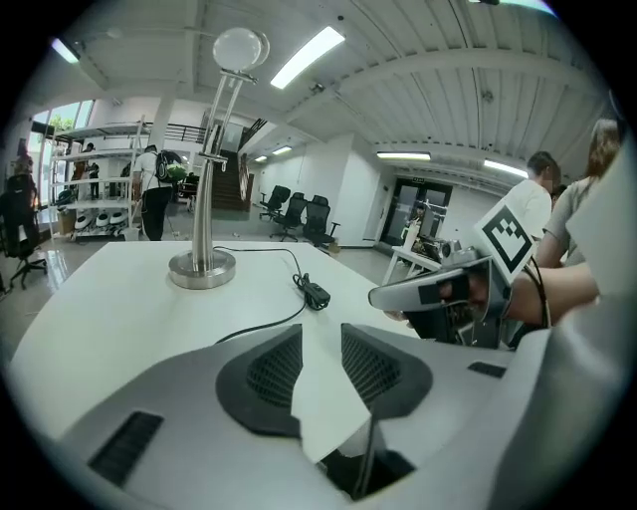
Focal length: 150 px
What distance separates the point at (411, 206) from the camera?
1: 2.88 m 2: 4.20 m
2
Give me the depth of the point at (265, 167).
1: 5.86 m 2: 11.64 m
1
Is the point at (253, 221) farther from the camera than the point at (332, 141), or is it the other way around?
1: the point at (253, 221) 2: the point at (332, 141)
1
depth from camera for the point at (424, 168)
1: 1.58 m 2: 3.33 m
2
